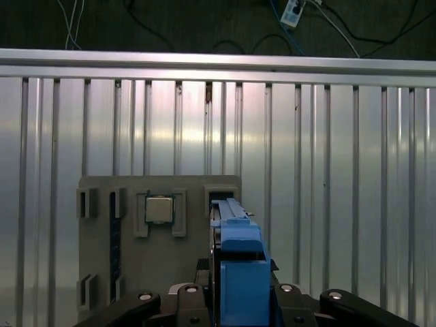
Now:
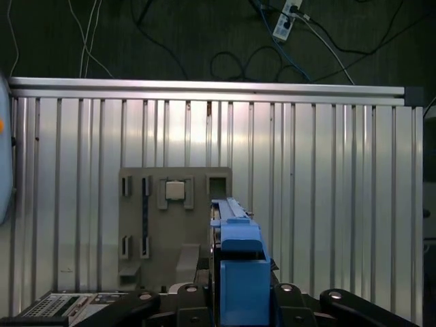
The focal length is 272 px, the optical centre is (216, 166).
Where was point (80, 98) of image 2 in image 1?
[24, 77]
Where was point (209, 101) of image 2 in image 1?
[209, 82]
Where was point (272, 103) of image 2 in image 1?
[298, 84]
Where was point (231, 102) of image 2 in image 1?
[240, 83]
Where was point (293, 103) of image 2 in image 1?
[327, 85]
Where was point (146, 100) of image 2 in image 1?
[119, 80]
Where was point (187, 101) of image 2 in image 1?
[177, 81]
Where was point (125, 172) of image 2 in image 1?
[86, 183]
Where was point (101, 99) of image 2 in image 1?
[55, 79]
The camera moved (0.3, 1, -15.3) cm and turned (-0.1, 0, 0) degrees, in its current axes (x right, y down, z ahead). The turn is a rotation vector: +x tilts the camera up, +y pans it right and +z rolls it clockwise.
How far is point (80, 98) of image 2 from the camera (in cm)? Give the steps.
Match in image 1: (24, 77)
Lens distortion: small
Without the rotation = (24, 77) rotated by (0.1, 0, 0) degrees = (24, 76)
Disparity in x = 24 - 80 = -56 px
Pixels from centre = 24 - 216 = -192 px
Depth = (focal length * move right - pixels from centre * move ahead) / disparity = (272 * 0.3 - (-192) * (-15.3)) / (-56) = (81.6 - 2937.6) / (-56) = -2856 / (-56) = 51.0 cm
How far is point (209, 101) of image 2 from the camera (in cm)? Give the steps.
Match in image 1: (209, 82)
Lens distortion: small
Without the rotation = (209, 82) rotated by (0.1, 0, 0) degrees = (209, 81)
Disparity in y = 81 - 101 = -20 px
Pixels from centre = 81 - 166 = -85 px
Depth = (focal length * move down - pixels from centre * move ahead) / disparity = (272 * 1 - (-85) * (-15.3)) / (-20) = (272 - 1300.5) / (-20) = -1028.5 / (-20) = 51.4 cm
